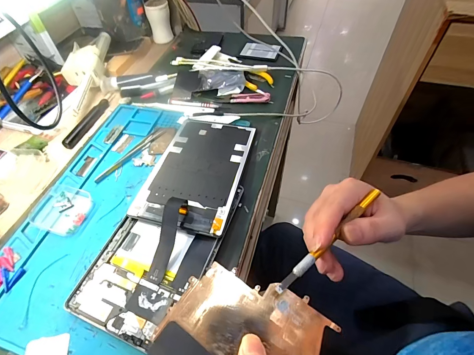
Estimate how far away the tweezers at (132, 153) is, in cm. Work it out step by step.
Opposite edges: (95, 183), (164, 128)
True span parallel to the image plane ≈ 13.6 cm
Span in pixels = sqrt((164 - 95)^2 + (183 - 128)^2) = 88 px
Focal length ≈ 270 px
Distance = focal length * true span / span in pixels = 270 * 13.6 / 88 = 41.7 cm
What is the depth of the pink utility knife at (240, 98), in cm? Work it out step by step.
Opposite edges: (216, 98), (270, 97)
True span parallel to the image plane ≈ 9.8 cm
Span in pixels = sqrt((270 - 216)^2 + (98 - 97)^2) = 54 px
Distance = focal length * true span / span in pixels = 270 * 9.8 / 54 = 49.0 cm
